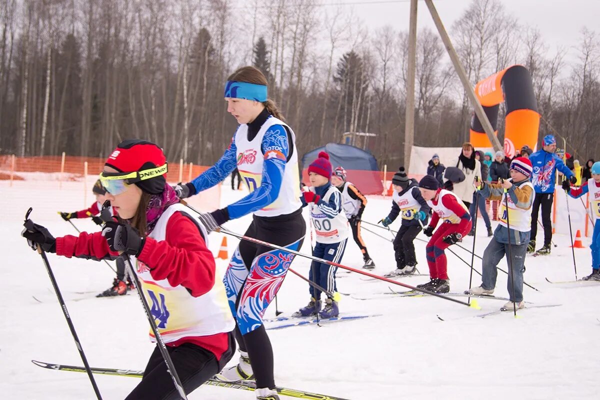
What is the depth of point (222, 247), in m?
8.820
